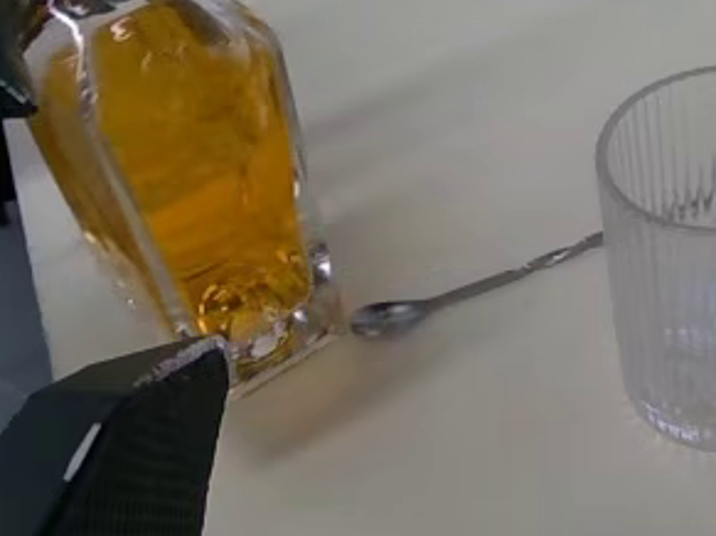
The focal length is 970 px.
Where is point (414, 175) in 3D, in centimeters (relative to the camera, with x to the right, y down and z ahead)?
(2.4, -3.9, 40.5)

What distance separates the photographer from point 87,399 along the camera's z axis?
0.08m

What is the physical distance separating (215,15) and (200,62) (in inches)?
0.54

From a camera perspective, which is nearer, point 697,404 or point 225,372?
point 225,372

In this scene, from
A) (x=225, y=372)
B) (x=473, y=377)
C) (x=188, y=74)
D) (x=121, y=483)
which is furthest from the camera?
(x=473, y=377)

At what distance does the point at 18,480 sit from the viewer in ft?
0.22

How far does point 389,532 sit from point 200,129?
13.1 cm

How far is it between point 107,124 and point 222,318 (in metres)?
0.08

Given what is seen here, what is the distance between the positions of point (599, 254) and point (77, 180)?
0.18 meters

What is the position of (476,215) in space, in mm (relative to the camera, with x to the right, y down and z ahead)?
(47, -21, 380)

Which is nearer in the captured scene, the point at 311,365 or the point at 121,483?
the point at 121,483

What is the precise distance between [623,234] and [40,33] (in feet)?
0.53

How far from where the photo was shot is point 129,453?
76mm

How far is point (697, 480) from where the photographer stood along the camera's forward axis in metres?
0.28

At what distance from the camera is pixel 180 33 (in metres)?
0.26

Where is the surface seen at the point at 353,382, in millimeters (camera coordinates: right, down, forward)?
(-1, 39, 335)

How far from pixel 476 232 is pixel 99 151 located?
0.16 meters

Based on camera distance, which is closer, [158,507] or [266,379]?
[158,507]

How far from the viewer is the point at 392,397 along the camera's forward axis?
1.073 ft

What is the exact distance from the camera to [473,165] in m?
0.40

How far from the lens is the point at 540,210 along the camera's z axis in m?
0.37

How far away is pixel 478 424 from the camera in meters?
0.31

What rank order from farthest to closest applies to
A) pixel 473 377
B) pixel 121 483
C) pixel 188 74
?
1. pixel 473 377
2. pixel 188 74
3. pixel 121 483
